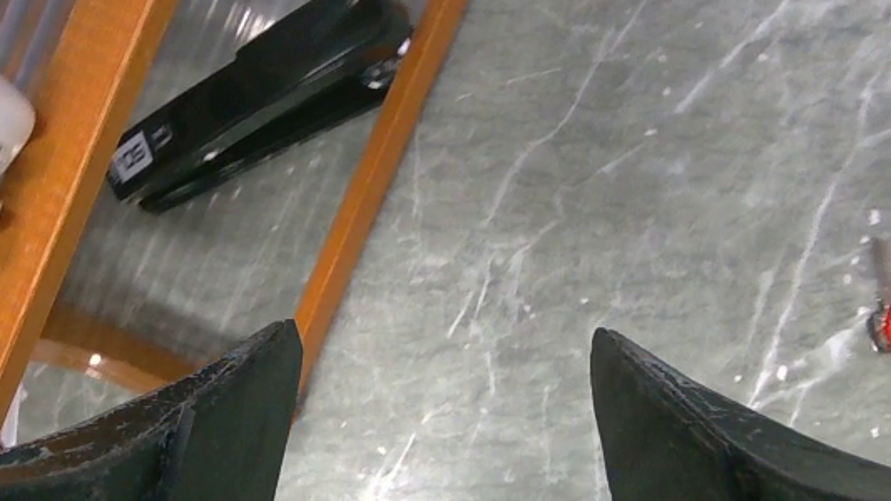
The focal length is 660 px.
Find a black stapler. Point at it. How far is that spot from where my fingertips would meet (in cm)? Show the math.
Where the fingertips would meet: at (455, 340), depth ~ 14.9 cm
Black stapler: at (320, 69), depth ~ 25.3 cm
Ahead = object depth - fingertip depth = 25.3 - 14.9 = 10.4 cm
Right of the fingertips ~ -5.1 cm
Down from the fingertips ~ -9.2 cm
Distance = sqrt(ahead**2 + right**2 + down**2) = sqrt(10.4**2 + (-5.1)**2 + (-9.2)**2) = 14.8 cm
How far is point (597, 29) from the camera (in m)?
0.310
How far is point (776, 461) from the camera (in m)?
0.075
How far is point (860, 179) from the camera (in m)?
0.299
